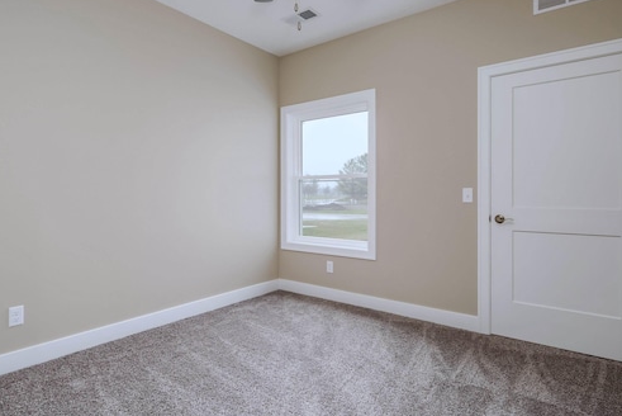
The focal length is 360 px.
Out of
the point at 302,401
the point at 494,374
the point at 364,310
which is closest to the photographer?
the point at 302,401

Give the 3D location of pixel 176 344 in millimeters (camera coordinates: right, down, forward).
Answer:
(-1044, 1059, 2718)

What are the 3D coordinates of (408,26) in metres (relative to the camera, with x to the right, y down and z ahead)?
(0.88, -1.64, 3.44)

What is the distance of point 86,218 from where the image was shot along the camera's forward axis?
2.63 meters

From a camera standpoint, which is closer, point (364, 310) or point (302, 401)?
point (302, 401)

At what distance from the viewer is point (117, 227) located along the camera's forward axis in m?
2.82

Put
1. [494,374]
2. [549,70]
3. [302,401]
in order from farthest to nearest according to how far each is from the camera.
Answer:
[549,70] → [494,374] → [302,401]

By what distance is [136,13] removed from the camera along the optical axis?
2.98 m

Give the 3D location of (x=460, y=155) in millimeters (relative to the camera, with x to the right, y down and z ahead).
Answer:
(1253, -436, 3167)

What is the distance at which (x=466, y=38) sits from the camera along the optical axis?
3146 mm

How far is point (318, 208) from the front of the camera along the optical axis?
14.1ft

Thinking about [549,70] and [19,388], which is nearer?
[19,388]

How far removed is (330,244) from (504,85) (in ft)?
7.27

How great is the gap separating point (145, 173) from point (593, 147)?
3.38 m

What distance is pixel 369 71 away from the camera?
145 inches

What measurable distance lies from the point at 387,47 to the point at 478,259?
83.0 inches

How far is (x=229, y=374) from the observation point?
7.43 feet

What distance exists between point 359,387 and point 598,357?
1.78 m

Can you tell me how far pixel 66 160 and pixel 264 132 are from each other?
2.11 meters

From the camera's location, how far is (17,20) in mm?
2321

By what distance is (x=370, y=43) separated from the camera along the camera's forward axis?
3.66 metres

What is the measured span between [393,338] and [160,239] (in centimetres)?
214

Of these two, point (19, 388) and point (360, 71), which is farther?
point (360, 71)
